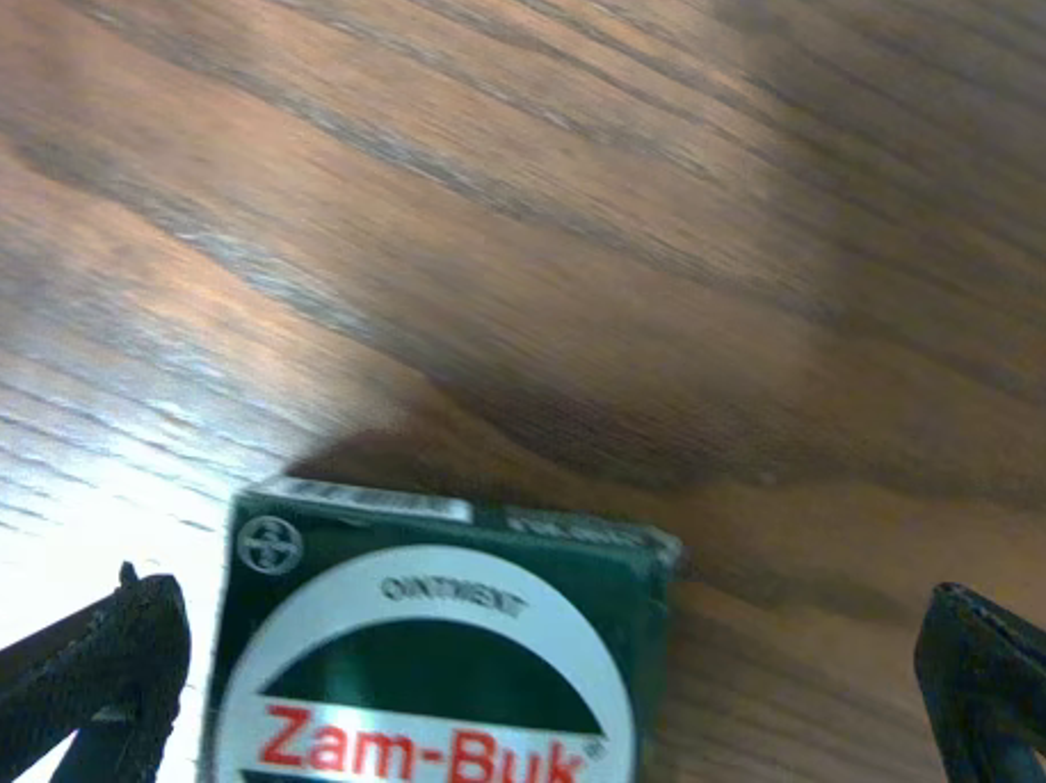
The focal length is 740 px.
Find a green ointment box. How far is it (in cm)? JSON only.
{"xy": [444, 626], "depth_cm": 9.9}
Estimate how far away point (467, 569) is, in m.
0.10
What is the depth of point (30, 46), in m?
0.12
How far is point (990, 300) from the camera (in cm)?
13.7
